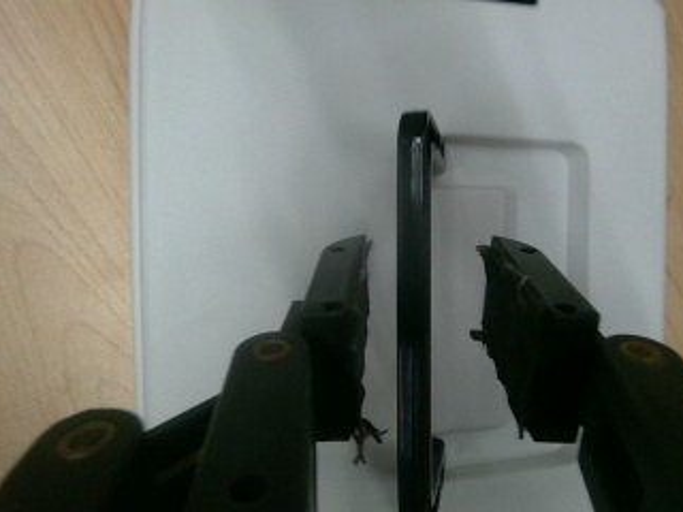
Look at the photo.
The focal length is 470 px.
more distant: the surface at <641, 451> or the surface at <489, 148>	surface at <489, 148>
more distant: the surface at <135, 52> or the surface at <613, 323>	surface at <613, 323>
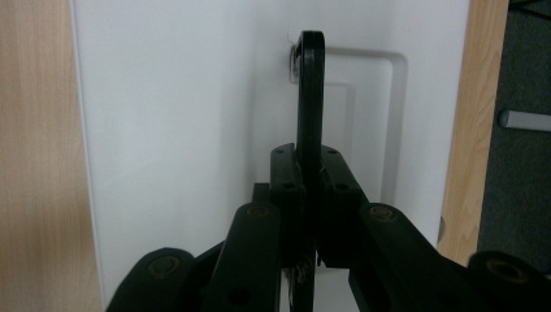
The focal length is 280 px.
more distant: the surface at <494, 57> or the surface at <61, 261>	surface at <494, 57>
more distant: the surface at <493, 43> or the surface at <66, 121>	surface at <493, 43>
